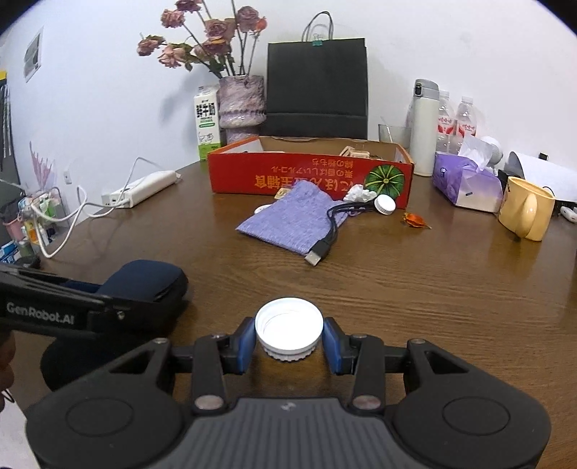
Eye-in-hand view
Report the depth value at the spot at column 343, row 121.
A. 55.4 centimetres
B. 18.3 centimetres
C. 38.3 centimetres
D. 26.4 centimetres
A
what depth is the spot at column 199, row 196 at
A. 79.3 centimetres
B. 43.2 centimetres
B
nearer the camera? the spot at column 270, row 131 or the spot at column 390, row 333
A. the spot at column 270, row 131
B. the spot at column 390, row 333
B
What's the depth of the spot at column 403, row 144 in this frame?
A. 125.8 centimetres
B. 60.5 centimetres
B
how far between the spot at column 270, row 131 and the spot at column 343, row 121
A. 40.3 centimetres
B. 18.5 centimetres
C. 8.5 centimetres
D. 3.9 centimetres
B
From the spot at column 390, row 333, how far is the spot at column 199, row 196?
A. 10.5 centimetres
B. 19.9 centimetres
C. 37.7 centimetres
C
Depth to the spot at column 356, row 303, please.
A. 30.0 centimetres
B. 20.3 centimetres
B
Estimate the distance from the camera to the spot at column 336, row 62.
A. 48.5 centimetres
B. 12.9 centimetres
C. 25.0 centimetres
A
